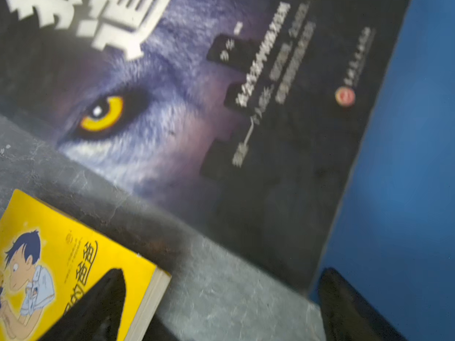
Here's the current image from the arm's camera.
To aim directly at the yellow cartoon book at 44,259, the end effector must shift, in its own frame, down.
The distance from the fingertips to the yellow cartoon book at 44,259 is 0.24 meters.
